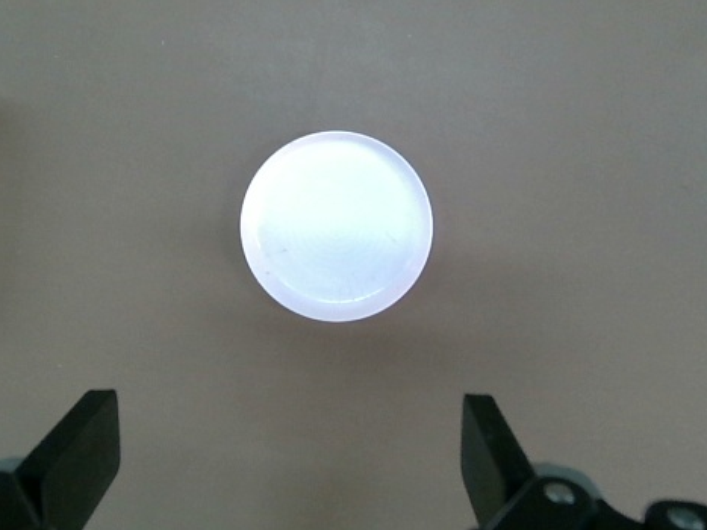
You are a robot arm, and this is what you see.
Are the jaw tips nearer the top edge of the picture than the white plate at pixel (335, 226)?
No.

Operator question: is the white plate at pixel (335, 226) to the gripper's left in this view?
No.

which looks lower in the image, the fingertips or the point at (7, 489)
The point at (7, 489).

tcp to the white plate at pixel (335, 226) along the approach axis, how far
41.7 cm.

